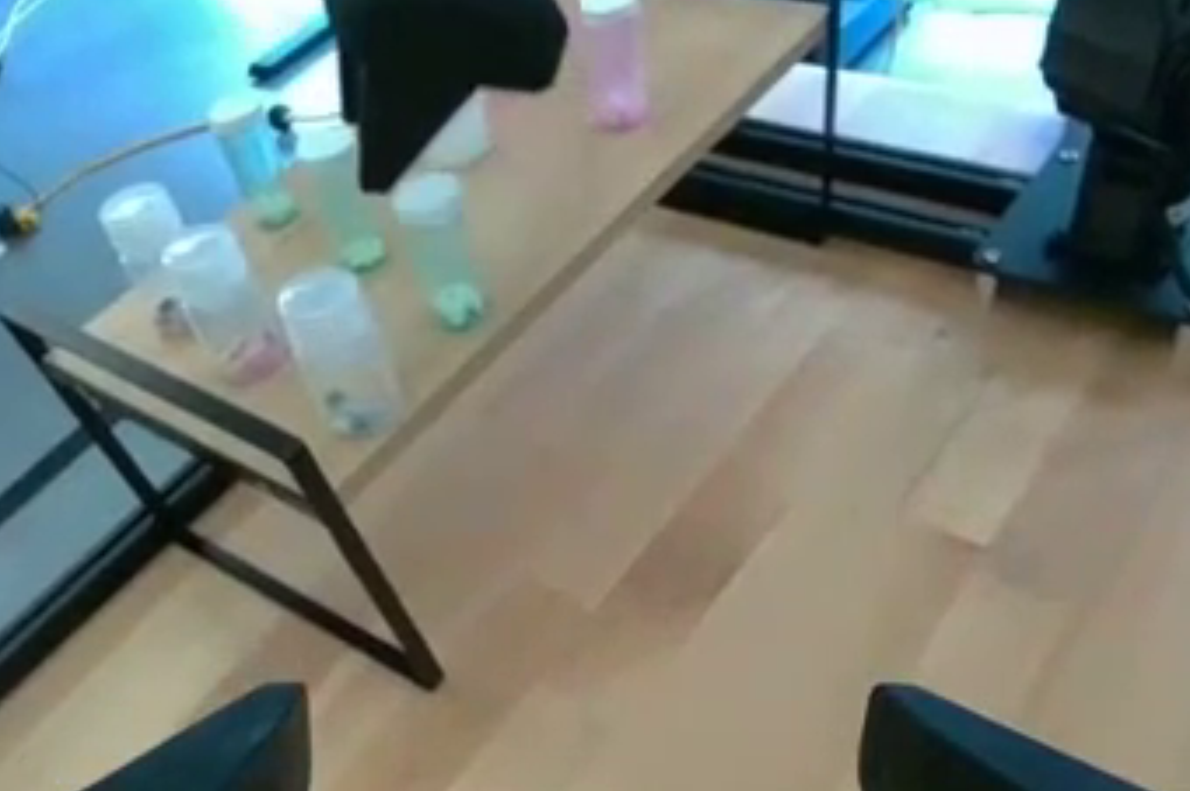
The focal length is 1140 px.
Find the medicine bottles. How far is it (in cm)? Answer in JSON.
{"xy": [337, 330], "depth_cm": 42.3}
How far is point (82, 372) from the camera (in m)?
0.512
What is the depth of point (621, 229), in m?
0.521
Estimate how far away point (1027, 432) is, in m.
0.571
